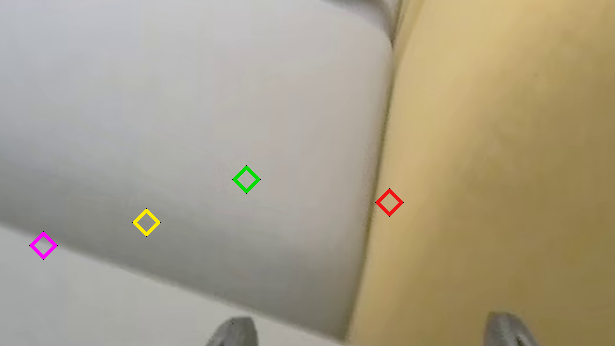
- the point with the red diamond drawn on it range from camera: 23.5 inches
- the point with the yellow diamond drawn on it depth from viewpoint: 20.9 inches
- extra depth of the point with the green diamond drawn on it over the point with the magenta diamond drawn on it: 7.8 inches
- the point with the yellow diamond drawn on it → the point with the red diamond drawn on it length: 9.5 inches
